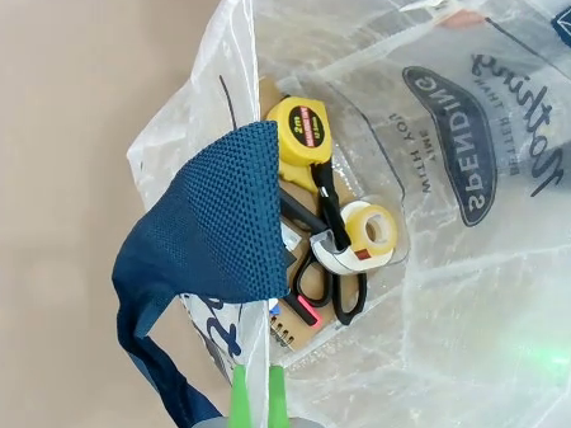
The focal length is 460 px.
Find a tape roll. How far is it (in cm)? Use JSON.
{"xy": [368, 225], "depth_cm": 30.0}
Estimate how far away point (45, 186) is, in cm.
35.1
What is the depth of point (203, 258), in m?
0.12
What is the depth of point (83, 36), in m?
0.35
